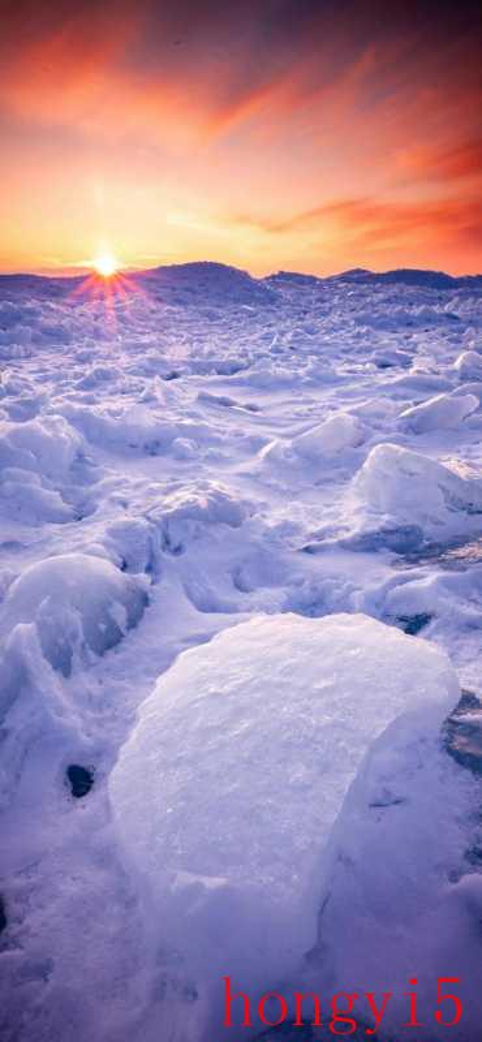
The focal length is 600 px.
Question: The ice chunk seen at [261, 776] — depth?
Answer: 107.8 centimetres.

